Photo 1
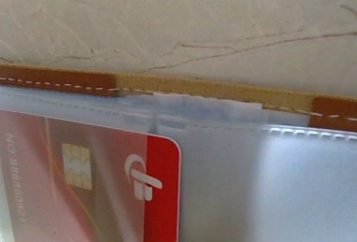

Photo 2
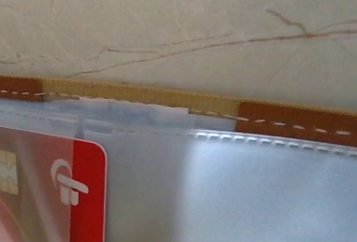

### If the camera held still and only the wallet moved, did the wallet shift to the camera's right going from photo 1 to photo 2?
No.

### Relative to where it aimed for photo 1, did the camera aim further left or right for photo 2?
Right.

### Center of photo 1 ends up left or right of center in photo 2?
Left.

